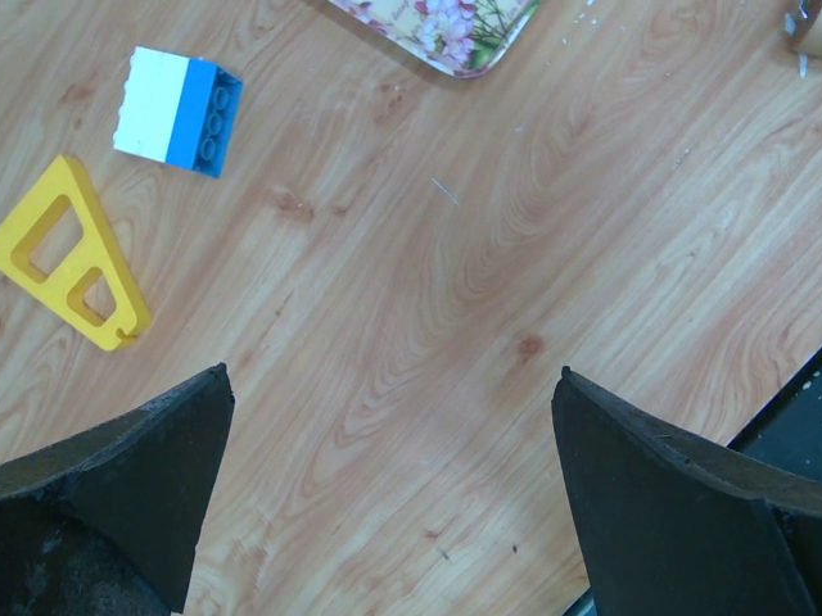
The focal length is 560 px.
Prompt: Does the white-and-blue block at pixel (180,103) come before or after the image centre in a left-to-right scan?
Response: Before.

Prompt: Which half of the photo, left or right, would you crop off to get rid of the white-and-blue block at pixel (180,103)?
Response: Left.

